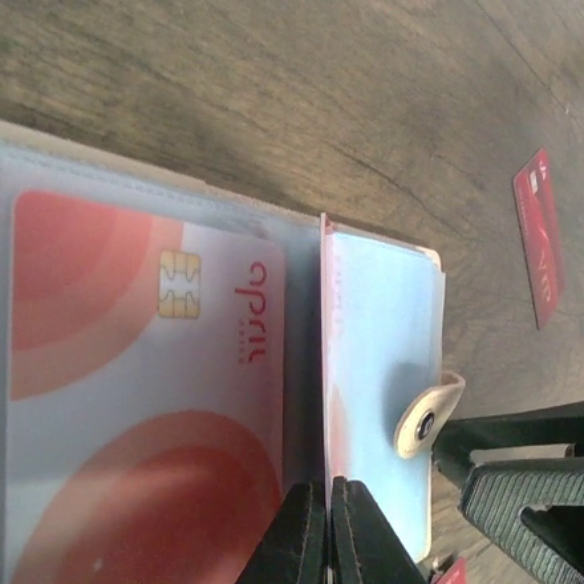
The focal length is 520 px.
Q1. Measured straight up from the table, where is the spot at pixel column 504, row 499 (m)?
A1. 0.038

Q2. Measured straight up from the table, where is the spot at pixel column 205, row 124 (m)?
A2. 0.000

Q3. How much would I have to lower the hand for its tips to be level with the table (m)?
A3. 0.029

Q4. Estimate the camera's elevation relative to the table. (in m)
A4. 0.088

